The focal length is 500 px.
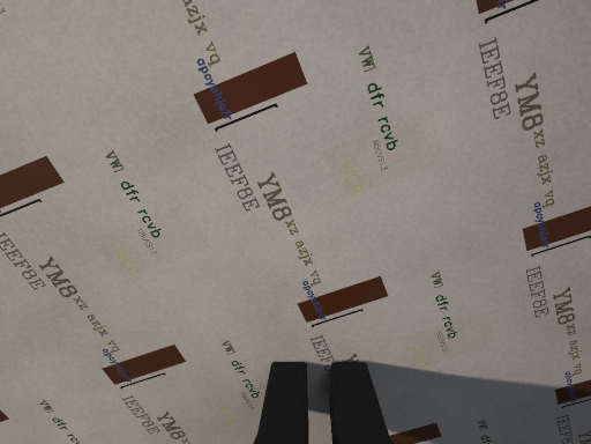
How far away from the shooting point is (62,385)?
12.3cm

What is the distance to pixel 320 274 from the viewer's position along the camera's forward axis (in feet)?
0.356

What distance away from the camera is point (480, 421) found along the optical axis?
0.434 ft

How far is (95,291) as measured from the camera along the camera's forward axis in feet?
0.359

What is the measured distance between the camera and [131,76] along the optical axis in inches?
3.45
